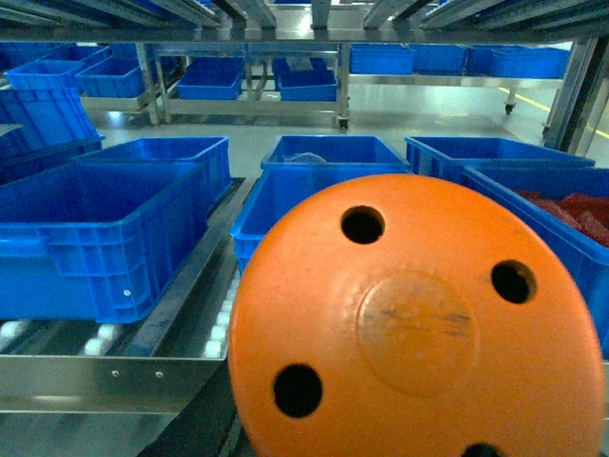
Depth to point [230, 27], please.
108.1 cm.

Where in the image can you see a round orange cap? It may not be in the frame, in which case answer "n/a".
[419, 325]

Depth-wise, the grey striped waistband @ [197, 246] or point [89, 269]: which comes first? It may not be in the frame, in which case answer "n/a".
n/a

